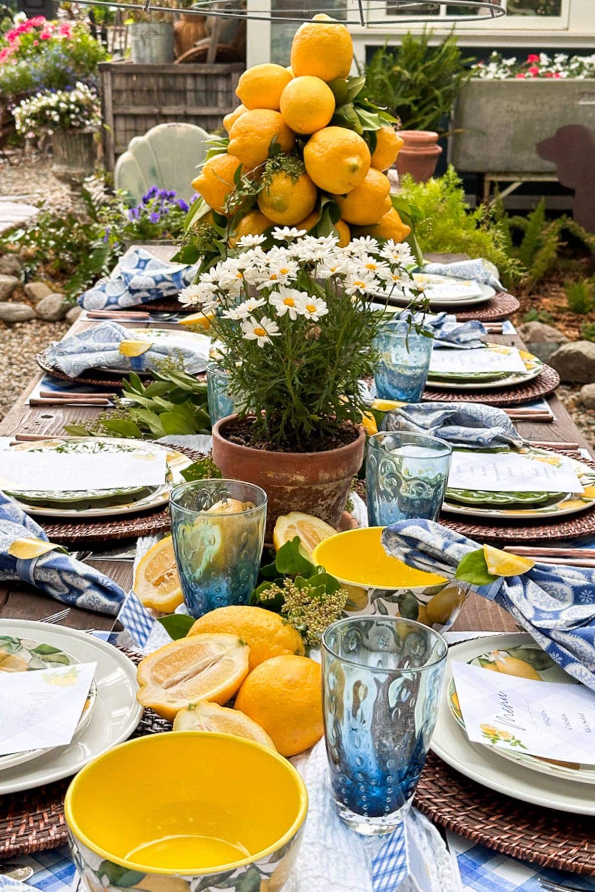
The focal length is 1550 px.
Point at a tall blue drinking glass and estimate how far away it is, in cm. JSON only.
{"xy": [379, 714], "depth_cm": 114.7}
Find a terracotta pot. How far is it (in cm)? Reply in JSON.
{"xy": [292, 475], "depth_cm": 153.2}
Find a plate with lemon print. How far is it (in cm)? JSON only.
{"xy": [101, 496], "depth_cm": 167.6}
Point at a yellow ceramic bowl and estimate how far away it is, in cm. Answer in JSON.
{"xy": [387, 580], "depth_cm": 148.6}
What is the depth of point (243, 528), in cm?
139.6
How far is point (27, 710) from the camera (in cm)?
124.8
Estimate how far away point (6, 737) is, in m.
1.216
